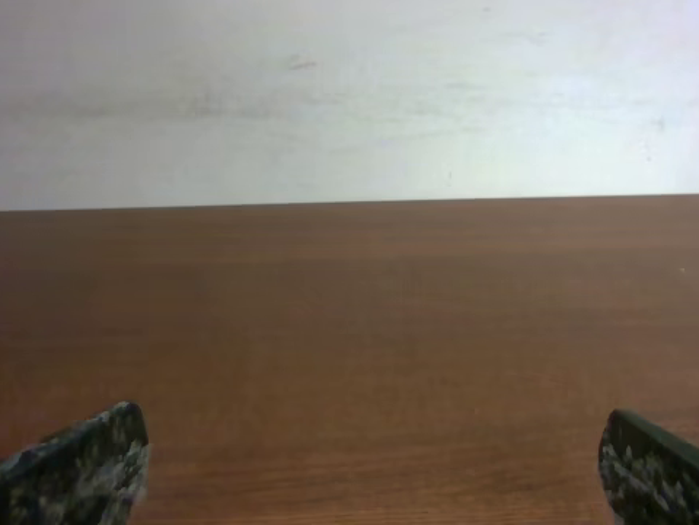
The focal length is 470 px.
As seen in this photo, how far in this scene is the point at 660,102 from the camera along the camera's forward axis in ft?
1.846

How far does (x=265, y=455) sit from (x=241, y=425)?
32mm

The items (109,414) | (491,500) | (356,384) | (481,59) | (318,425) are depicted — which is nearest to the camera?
(109,414)

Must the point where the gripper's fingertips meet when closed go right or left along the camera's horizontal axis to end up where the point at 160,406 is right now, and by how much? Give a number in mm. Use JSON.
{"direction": "left", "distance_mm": 136}

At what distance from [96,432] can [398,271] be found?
404mm

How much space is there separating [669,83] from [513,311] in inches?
15.30

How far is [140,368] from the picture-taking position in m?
0.369

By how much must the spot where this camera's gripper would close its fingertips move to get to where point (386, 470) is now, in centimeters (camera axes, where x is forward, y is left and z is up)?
(18.6, -1.7, -9.0)

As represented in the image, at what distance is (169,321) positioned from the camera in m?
0.419

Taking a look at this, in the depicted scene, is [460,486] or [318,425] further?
[318,425]

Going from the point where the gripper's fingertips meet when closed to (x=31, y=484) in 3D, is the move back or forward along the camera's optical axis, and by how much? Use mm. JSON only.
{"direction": "back", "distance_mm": 29}

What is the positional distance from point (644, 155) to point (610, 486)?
636 millimetres

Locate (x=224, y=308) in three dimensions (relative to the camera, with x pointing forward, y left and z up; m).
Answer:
(0.433, 0.111, -0.041)

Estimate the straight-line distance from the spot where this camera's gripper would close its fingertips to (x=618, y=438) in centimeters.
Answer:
4.7

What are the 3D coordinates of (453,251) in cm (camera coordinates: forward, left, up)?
(50.5, -11.3, 1.2)

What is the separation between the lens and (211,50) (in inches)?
21.55

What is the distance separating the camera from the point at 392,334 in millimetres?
389

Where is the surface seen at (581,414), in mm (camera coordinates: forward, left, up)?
(306, -156, -102)

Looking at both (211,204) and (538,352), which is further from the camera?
(211,204)

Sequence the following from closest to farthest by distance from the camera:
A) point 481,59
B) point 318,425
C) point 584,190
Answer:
1. point 318,425
2. point 481,59
3. point 584,190

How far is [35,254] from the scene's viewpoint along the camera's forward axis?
53.7 cm

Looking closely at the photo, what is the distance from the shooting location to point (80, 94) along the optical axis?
0.573 metres

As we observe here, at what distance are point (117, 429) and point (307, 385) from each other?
0.870ft

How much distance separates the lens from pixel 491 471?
0.275 meters

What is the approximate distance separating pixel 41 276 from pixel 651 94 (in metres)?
0.722

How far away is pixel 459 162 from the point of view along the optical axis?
0.605m

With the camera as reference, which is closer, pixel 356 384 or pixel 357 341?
pixel 356 384
